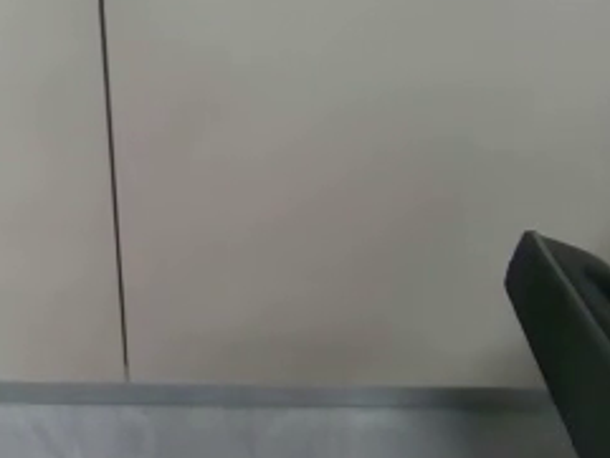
The distance from the camera to the cabinet doors at pixel (353, 67) is 513 millimetres.
The distance from the camera to the spot at pixel (44, 337) is 644 millimetres.
The distance from the camera to the spot at pixel (421, 11) is 494 millimetres.
